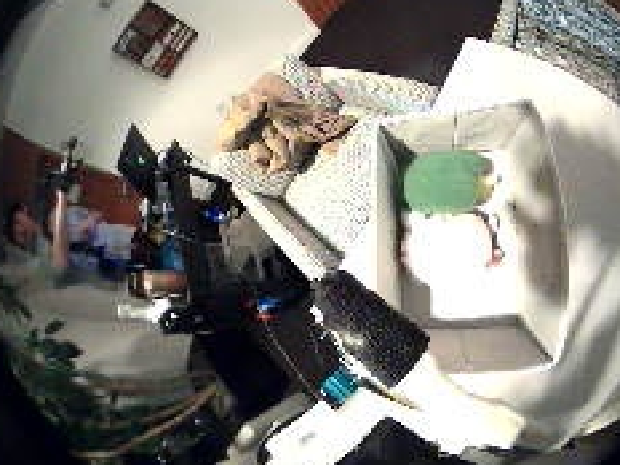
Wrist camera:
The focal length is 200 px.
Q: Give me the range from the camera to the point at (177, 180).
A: Measured from the camera, the point at (177, 180) is 909 mm away.
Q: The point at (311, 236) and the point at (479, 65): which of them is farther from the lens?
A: Given the point at (311, 236) and the point at (479, 65), the farther one from the lens is the point at (311, 236).
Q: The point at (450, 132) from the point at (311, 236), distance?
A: A string stretched from the point at (450, 132) to the point at (311, 236) would measure 679 mm.
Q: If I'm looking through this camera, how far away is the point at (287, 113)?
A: In camera coordinates, the point at (287, 113) has a depth of 733 mm.
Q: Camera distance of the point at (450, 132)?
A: The camera is separated from the point at (450, 132) by 222 mm.
